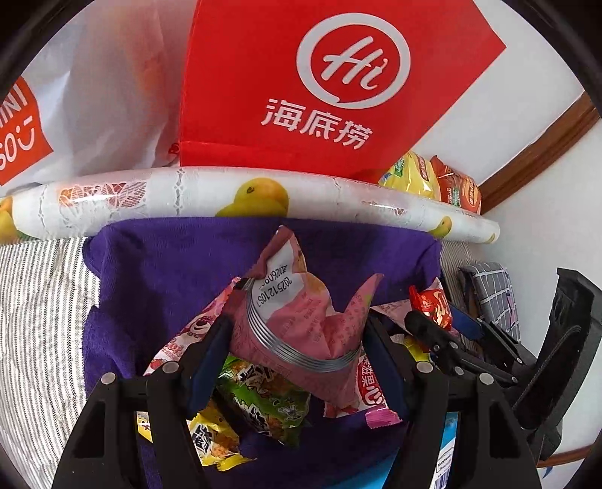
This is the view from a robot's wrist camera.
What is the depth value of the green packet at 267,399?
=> 4.4 inches
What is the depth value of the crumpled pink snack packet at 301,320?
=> 3.4 inches
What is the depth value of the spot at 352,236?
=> 8.4 inches
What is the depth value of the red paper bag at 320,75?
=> 4.8 inches
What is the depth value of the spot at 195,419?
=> 3.5 inches
